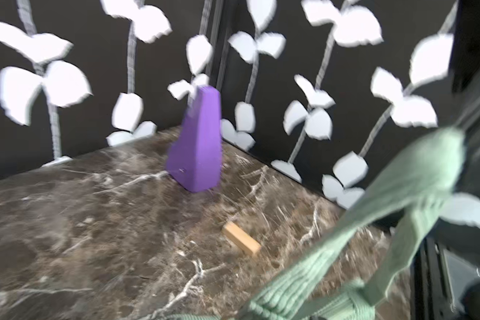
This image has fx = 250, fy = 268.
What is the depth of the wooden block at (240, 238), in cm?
44.8
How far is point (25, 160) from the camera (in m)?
0.465
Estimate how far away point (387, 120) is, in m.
0.618
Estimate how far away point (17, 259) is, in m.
0.337
